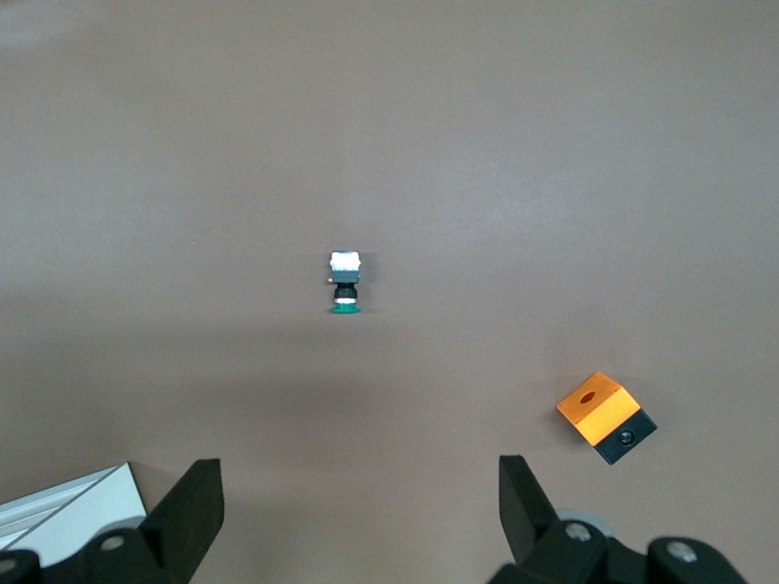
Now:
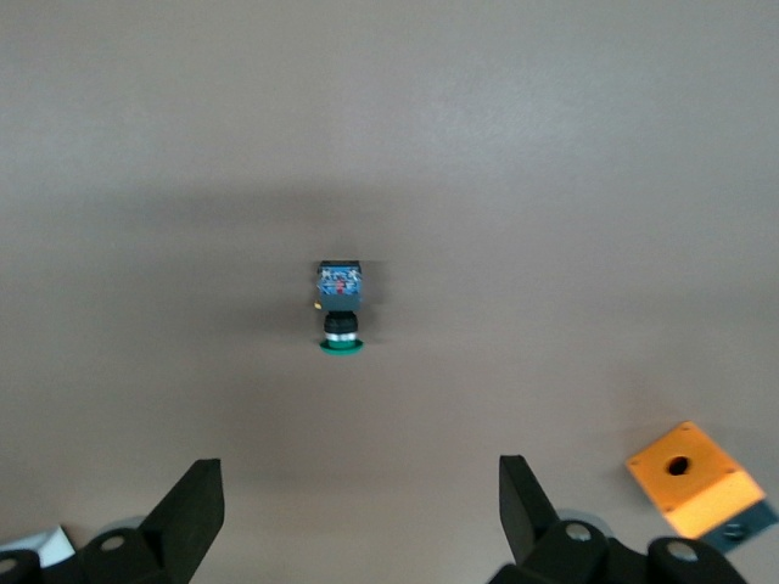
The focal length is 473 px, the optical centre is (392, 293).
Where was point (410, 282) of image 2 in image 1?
[393, 267]
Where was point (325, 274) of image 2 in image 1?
[334, 256]
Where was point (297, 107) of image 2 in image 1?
[321, 153]
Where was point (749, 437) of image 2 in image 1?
[644, 384]
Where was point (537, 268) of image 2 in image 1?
[479, 257]
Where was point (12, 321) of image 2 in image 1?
[117, 297]
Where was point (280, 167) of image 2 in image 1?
[308, 190]
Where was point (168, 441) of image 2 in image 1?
[216, 389]
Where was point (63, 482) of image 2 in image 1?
[134, 424]
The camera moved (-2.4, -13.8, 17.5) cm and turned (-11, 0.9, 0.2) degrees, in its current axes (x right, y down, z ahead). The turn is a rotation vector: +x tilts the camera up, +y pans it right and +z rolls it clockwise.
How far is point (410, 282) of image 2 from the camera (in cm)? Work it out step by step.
Same point in image 1: (393, 267)
Lens distortion: small
Without the rotation = (393, 267) rotated by (11, -0.9, -0.2) degrees = (385, 174)
Shift in y = 174 − 282 = -108 px
Pixels from centre = 174 − 293 = -119 px
Depth = (focal length × move down − pixels from centre × move ahead) ÷ shift = (473 × (-13.8) − (-119) × 17.5) ÷ (-108) = (-6527.4 − (-2082.5)) ÷ (-108) = -4444.9 ÷ (-108) = 41.2 cm
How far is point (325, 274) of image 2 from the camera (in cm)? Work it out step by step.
Same point in image 1: (334, 256)
Lens distortion: small
Without the rotation = (334, 256) rotated by (11, -0.9, -0.2) degrees = (324, 162)
Shift in y = 162 − 274 = -112 px
Pixels from centre = 162 − 293 = -131 px
Depth = (focal length × move down − pixels from centre × move ahead) ÷ shift = (473 × (-13.8) − (-131) × 17.5) ÷ (-112) = (-6527.4 − (-2292.5)) ÷ (-112) = -4234.9 ÷ (-112) = 37.8 cm
